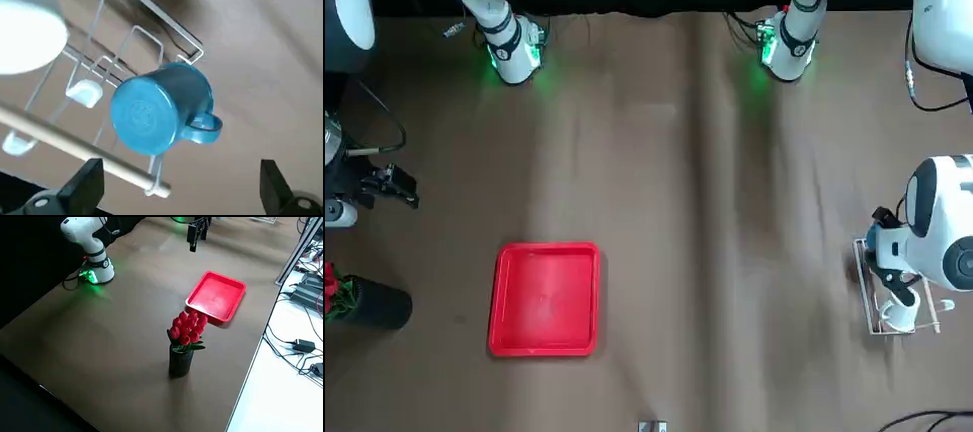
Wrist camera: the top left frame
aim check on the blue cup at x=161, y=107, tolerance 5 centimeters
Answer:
yes
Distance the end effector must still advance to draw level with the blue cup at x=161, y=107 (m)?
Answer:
0.046 meters
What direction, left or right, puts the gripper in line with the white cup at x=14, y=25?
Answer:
left
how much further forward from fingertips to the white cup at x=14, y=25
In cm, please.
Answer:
0.6 centimeters
